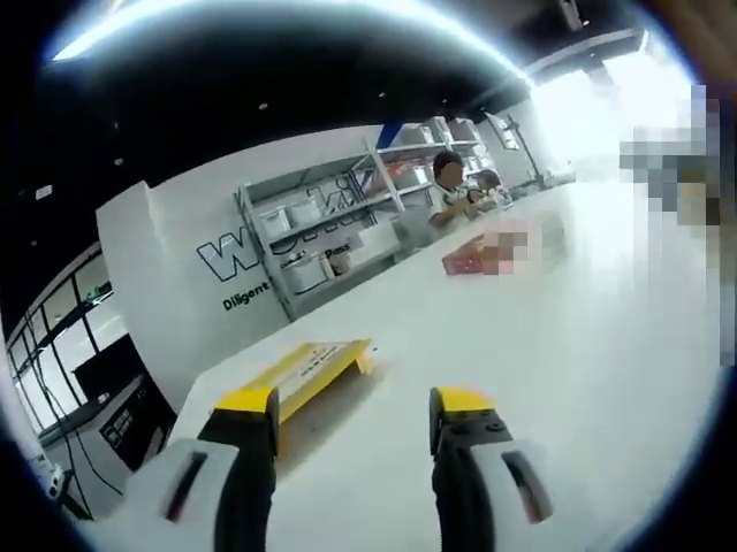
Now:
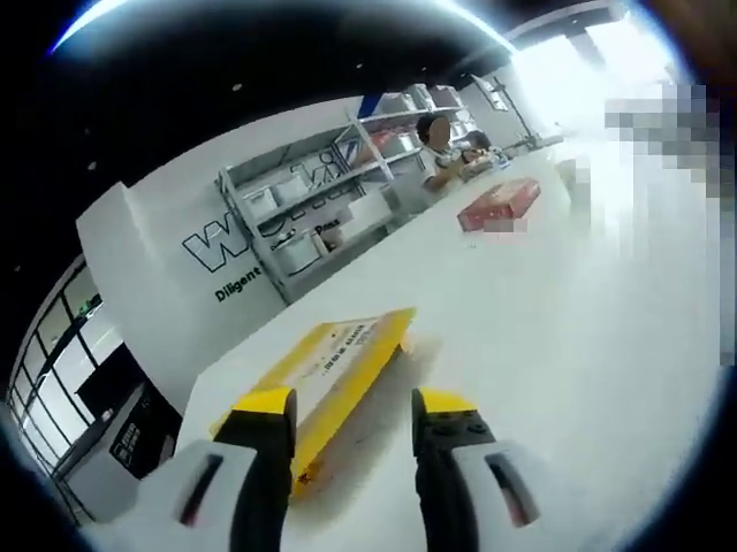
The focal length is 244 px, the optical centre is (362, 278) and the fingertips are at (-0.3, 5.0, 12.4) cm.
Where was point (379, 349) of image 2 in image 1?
[337, 367]
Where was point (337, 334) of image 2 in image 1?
[317, 351]
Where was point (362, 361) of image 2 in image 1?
[323, 375]
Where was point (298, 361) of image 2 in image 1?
[283, 370]
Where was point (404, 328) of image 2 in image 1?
[361, 352]
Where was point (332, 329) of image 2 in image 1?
[314, 347]
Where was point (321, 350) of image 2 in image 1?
[303, 362]
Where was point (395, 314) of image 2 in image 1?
[358, 342]
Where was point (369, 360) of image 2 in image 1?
[326, 375]
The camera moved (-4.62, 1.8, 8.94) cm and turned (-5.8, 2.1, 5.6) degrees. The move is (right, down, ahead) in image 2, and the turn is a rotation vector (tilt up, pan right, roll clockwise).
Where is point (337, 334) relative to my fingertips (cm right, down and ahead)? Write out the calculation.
Match in image 1: (317, 351)
Lens distortion: too large to triangulate
Depth by eye ~ 32.7 cm
Right of the camera = (x - centre x) * depth / focal length = (337 - 362) * 32.7 / 244 = -3.4 cm
Down from the camera = (y - centre y) * depth / focal length = (334 - 278) * 32.7 / 244 = 7.5 cm
From the fingertips = (right, down, depth) - fingertips = (-3.4, 7.5, 32.7) - (-0.3, 5.0, 12.4) = (-3.1, 2.5, 20.3) cm
Would the fingertips close on that exact spot? no
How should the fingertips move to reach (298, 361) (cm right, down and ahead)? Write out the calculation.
Match in image 1: (283, 370)
Lens distortion: too large to triangulate
Depth by eye ~ 32.1 cm
Right of the camera ~ -9.0 cm
Down from the camera ~ 11.7 cm
From the fingertips = (right, down, depth) - fingertips = (-9.0, 11.7, 32.1) - (-0.3, 5.0, 12.4) = (-8.7, 6.7, 19.7) cm
Would the fingertips close on that exact spot? no
